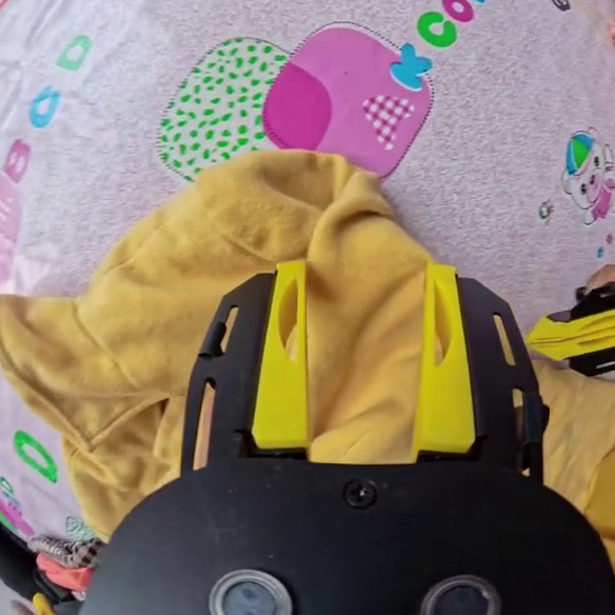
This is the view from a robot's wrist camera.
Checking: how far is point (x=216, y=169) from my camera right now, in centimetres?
16.5
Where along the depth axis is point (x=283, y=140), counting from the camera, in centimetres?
20.1
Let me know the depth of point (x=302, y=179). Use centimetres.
18.8
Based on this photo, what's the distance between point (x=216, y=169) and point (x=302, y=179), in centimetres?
5.8
